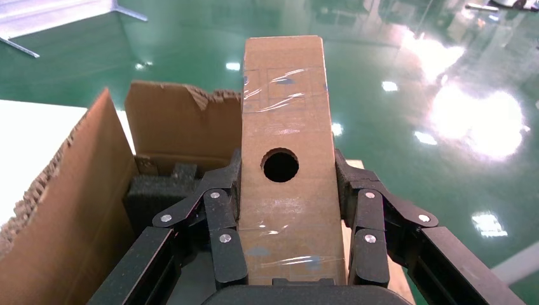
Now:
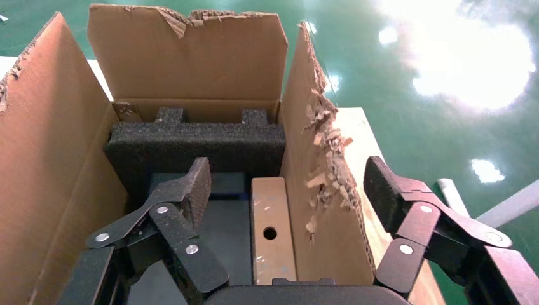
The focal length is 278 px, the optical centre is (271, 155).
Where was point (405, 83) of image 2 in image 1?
[404, 138]
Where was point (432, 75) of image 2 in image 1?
[430, 132]
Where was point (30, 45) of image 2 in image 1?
[82, 117]
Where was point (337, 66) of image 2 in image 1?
[339, 118]
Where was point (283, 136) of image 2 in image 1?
hidden
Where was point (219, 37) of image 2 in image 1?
[235, 111]
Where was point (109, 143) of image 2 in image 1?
[129, 195]
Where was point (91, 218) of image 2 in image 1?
[105, 264]
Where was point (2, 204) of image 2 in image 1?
[43, 254]
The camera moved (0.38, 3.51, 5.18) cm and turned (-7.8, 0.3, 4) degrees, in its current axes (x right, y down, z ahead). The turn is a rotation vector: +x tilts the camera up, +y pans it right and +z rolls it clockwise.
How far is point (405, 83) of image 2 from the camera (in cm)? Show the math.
In image 1: (404, 138)
Lens distortion: small
Without the rotation = (404, 138) rotated by (7.8, -0.3, -4) degrees = (402, 90)
Shift in y = 90 − 83 = 7 px, too small to triangulate
Depth by eye ≈ 168.9 cm
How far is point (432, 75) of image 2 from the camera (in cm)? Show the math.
In image 1: (430, 132)
Lens distortion: small
Without the rotation = (430, 132) rotated by (7.8, -0.3, -4) degrees = (428, 82)
Shift in y = 82 − 75 = 7 px, too small to triangulate
Depth by eye ≈ 175.9 cm
